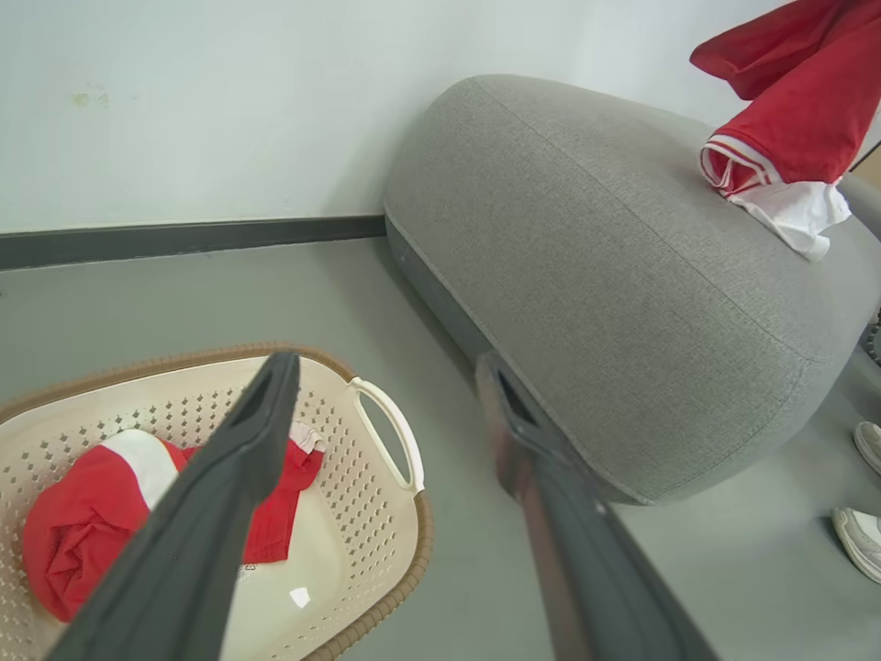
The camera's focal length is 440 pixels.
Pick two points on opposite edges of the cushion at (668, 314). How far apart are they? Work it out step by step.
Physical size ≈ 54.3 cm
Endpoints: (383, 207), (837, 378)
Size in the image = √((837 − 383)² + (378 − 207)²) = 485 px
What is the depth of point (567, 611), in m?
0.069
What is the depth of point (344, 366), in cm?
39.6
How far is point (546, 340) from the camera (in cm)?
49.3
